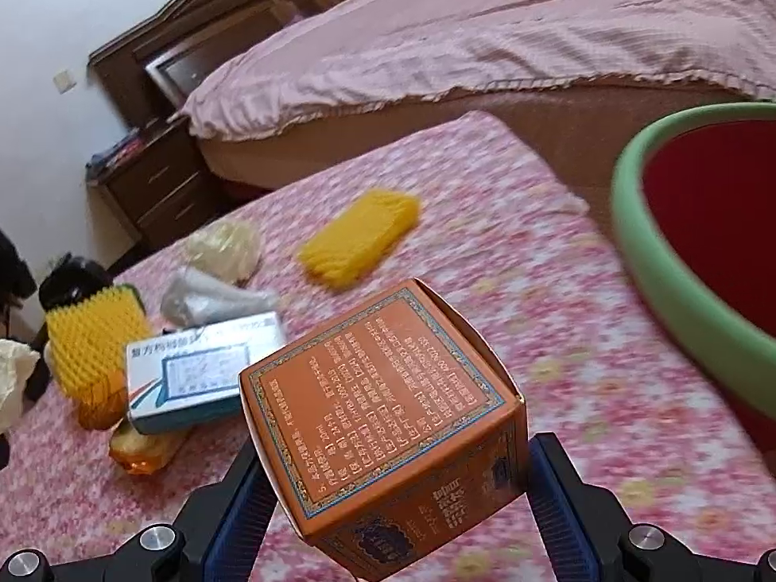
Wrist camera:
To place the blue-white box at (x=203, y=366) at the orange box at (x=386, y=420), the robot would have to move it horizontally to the right in the image.
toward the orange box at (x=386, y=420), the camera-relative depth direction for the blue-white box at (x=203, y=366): closer
